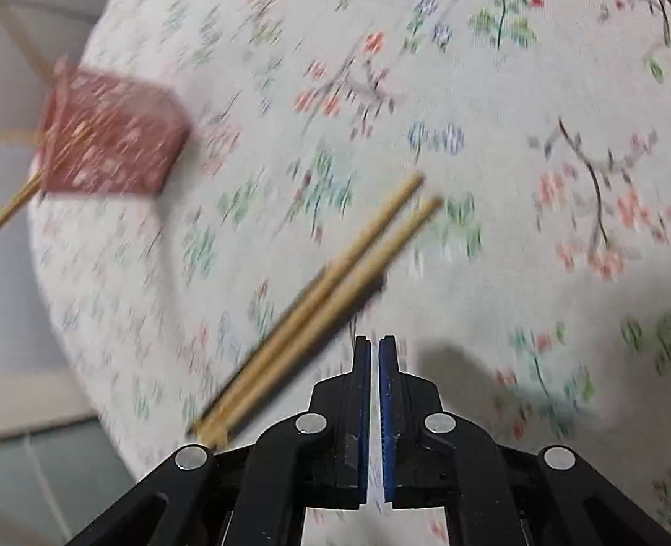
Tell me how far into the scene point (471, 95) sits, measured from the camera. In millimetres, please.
126 mm.

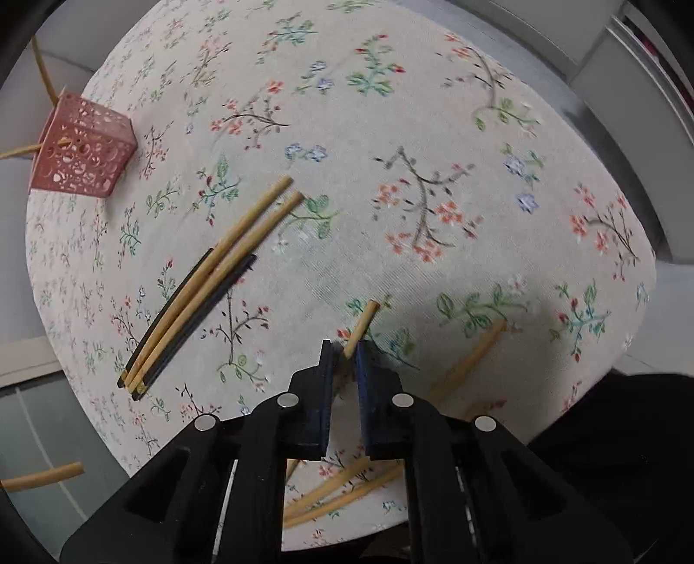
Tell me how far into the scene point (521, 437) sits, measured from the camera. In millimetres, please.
103 mm.

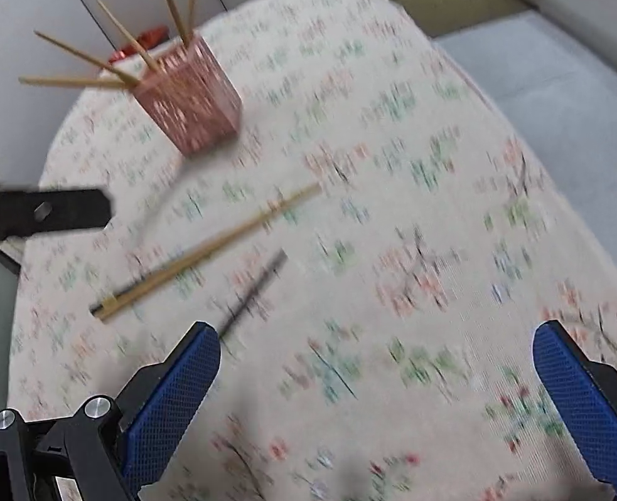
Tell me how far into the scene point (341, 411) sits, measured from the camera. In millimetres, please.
192 mm.

